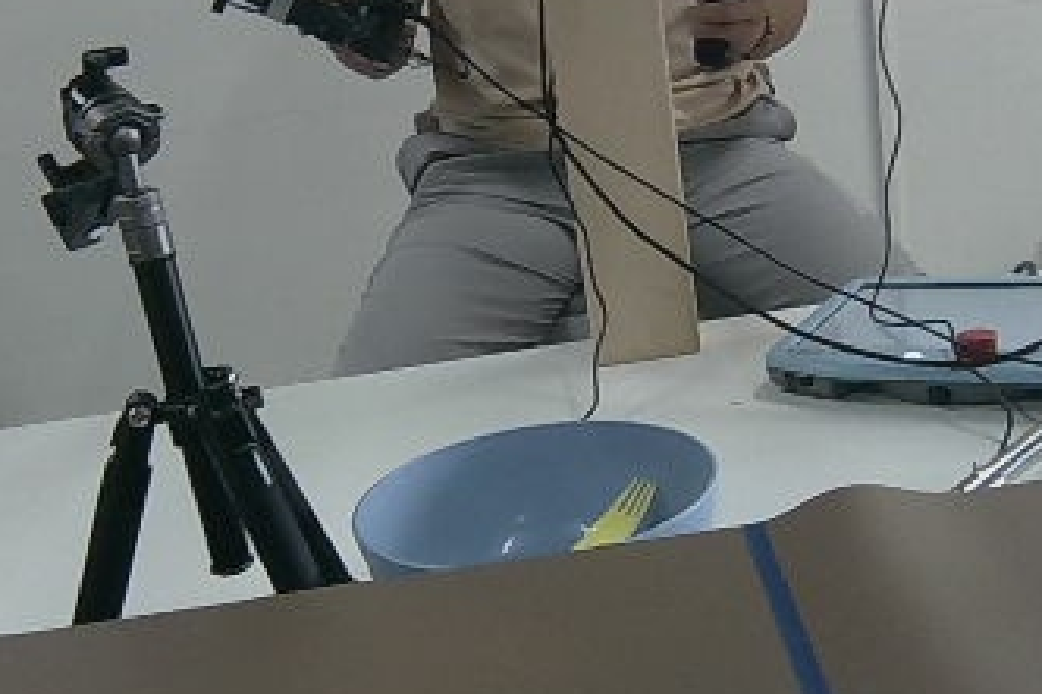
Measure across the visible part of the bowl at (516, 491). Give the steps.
Real size: about 19.4 cm
Opposite edges: (354, 519), (713, 462)
Size in pixels = sqrt((713 - 354)^2 + (519 - 462)^2) = 363 px
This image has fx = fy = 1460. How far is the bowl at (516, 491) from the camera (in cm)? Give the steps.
Depth = focal length * real size / size in pixels = 1460 * 19.4 / 363 = 78.0 cm
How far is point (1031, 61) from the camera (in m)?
2.500
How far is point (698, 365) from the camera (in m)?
1.216
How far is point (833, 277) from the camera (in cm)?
146.0
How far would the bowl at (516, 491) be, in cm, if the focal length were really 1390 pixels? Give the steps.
Depth = focal length * real size / size in pixels = 1390 * 19.4 / 363 = 74.3 cm
